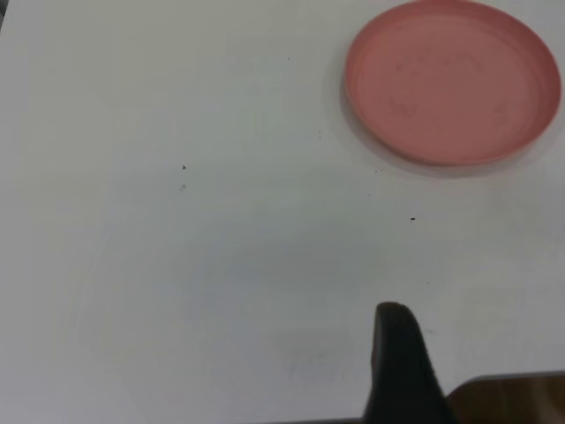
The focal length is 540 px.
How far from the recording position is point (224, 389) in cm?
40.7

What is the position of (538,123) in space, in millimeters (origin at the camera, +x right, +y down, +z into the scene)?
(227, -87, 496)

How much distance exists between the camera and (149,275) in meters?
0.45

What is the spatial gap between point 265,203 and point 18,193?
0.22 m

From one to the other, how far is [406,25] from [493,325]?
31.2 cm

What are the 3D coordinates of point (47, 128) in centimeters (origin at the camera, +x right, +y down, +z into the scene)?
(-23.2, -8.7, 52.5)

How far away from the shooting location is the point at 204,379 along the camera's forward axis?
0.41 m

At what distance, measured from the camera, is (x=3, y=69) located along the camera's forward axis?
22.16 inches

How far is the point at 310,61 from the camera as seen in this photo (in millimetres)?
550

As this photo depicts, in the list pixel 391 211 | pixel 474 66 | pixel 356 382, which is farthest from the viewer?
pixel 474 66

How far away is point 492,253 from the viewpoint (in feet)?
1.46

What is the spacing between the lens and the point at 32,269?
458 mm

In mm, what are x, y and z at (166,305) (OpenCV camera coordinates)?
(-99, 70, 439)

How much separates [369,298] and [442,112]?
7.77 inches

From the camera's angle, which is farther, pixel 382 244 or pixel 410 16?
pixel 410 16

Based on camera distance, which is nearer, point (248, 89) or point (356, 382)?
point (356, 382)

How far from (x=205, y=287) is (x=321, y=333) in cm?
10.2

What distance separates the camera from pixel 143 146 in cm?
51.1

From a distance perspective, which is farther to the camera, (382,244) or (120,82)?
(120,82)

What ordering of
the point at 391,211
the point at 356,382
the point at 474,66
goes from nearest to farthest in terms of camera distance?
1. the point at 356,382
2. the point at 391,211
3. the point at 474,66

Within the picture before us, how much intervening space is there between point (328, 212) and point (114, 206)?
191mm

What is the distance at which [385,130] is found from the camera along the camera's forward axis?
501 mm

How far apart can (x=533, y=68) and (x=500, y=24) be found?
0.205 ft
